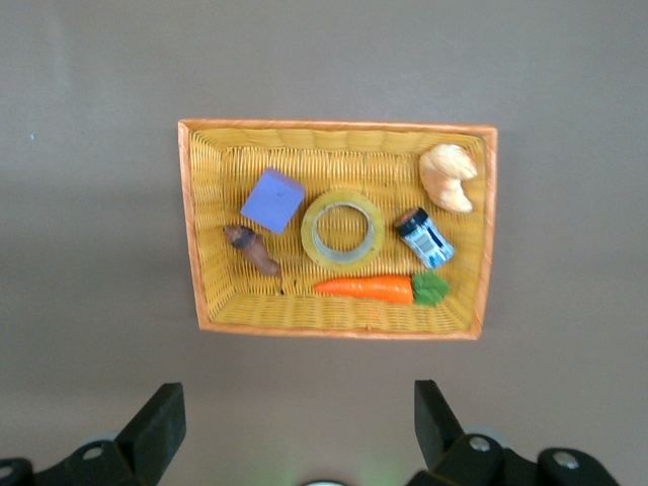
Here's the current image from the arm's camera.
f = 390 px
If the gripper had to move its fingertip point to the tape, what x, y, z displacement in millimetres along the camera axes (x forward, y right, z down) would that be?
385, 22, -37
